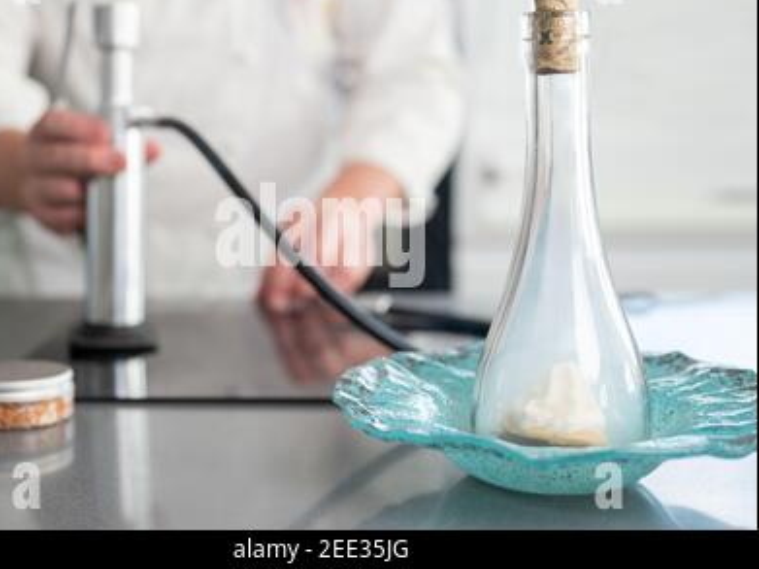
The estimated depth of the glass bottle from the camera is 99.9 centimeters.
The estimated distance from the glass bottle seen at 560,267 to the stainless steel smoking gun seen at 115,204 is 41.9 centimeters.
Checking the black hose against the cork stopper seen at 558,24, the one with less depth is the cork stopper.
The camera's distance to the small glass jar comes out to 111.8 centimeters.
